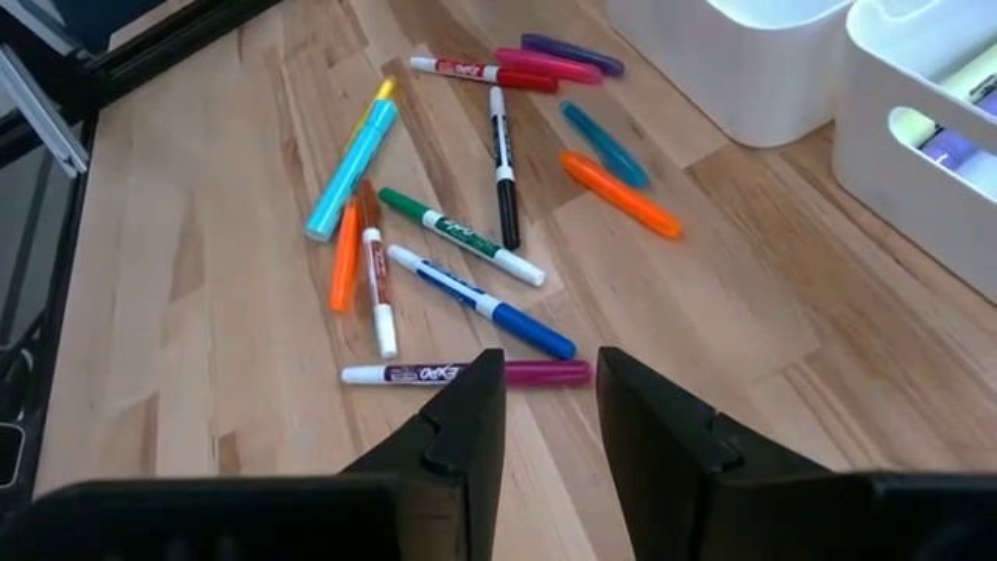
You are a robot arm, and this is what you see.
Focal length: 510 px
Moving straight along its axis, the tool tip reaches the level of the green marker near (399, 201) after 9.0 in.
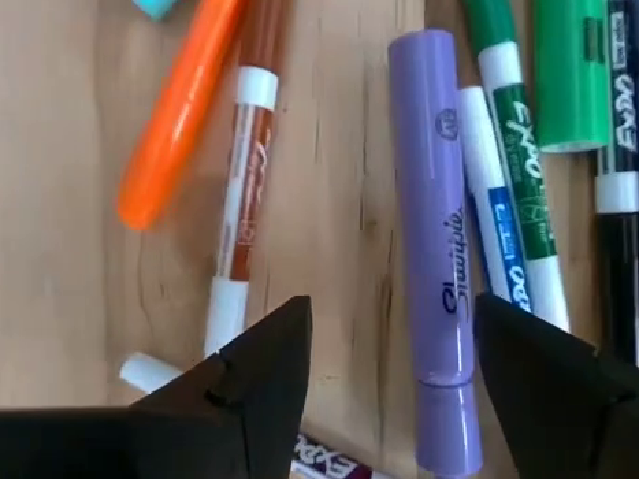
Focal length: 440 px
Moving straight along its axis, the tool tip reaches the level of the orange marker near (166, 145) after 0.9 in.
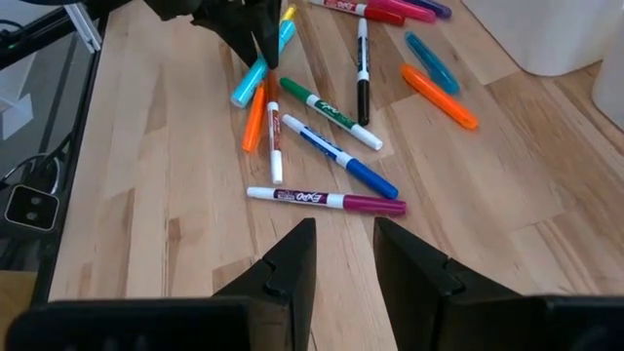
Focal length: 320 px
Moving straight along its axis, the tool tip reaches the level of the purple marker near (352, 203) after 4.8 in.
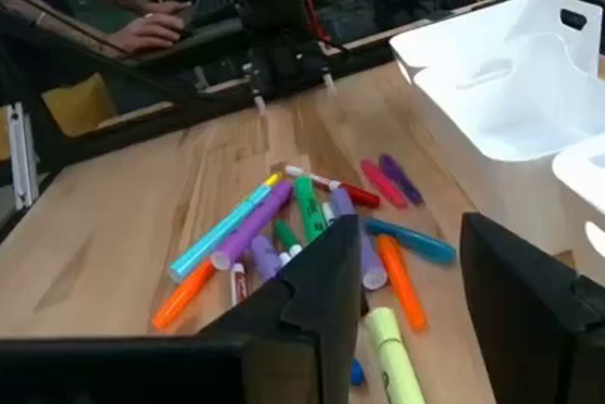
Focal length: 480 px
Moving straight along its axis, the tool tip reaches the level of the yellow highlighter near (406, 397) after 3.2 in.
